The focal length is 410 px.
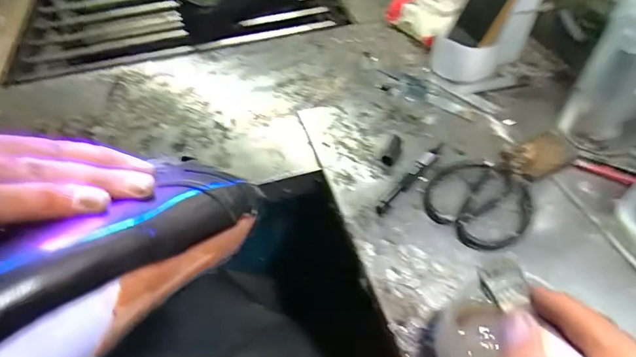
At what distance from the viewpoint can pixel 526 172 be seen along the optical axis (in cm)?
44.2

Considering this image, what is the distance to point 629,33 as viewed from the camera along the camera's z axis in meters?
0.38

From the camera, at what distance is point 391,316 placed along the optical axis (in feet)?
1.19

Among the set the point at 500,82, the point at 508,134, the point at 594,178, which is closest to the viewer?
the point at 594,178

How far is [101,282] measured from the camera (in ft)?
0.56

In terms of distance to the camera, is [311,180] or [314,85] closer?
[311,180]

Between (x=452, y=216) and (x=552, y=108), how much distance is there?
0.24m

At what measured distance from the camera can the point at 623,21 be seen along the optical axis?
38.4 cm

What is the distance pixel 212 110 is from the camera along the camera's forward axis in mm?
560

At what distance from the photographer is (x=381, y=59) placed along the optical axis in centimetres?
63.3

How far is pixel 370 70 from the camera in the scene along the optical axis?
0.61 metres

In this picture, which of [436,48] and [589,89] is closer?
[589,89]

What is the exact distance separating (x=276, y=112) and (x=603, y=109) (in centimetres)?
38.2

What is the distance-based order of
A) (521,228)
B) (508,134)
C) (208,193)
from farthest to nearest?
1. (508,134)
2. (521,228)
3. (208,193)

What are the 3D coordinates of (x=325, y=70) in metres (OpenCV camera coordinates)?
(0.011, -0.161, 0.608)

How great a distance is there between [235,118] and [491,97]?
346 millimetres

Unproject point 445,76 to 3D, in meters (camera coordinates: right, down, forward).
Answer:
(0.180, -0.144, 0.574)

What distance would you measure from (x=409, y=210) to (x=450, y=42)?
26.2cm

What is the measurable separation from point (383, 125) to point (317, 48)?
218mm

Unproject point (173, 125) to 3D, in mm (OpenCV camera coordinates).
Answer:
(-196, -71, 550)

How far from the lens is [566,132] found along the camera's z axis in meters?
0.50

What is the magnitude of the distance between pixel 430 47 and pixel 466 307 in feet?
1.33

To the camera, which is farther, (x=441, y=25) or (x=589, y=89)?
(x=441, y=25)
